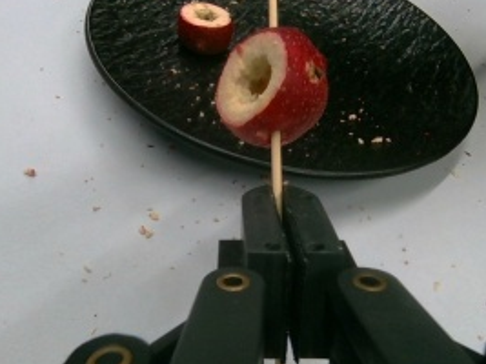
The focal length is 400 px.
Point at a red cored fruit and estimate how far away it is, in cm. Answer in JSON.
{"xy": [273, 82], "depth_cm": 8.6}
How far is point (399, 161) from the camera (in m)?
0.165
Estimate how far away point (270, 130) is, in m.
0.092
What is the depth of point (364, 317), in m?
0.061
